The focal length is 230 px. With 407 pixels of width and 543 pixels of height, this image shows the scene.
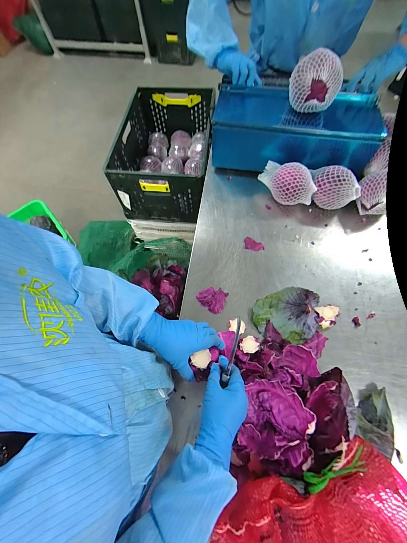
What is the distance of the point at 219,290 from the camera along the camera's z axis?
0.62 meters

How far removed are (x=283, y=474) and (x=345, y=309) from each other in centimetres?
40.2

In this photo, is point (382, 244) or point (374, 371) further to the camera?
point (382, 244)

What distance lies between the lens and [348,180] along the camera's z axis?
0.65m

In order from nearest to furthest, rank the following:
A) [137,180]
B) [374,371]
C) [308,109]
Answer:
[374,371] → [308,109] → [137,180]

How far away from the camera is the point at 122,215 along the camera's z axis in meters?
1.81

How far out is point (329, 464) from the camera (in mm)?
416

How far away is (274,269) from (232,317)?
0.616 ft

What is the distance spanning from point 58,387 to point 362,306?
688 mm

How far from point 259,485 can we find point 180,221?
96.6 centimetres

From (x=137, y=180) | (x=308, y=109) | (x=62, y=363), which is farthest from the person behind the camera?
(x=137, y=180)

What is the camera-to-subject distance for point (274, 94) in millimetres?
742

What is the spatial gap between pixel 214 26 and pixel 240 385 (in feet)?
3.12

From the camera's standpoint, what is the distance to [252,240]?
2.266 feet

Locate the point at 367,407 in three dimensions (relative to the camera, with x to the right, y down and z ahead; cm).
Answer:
(36.7, 30.4, 50.4)

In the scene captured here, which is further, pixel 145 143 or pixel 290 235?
pixel 145 143

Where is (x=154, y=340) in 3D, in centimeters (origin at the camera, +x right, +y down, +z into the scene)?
(-8.8, 12.4, 40.7)

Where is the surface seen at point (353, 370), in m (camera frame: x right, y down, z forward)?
(0.361, 0.237, 0.541)

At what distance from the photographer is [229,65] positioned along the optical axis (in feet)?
2.29

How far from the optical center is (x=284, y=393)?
453mm

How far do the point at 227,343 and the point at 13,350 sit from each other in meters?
0.45

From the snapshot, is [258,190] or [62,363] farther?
[258,190]

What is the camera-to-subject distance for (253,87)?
727 mm
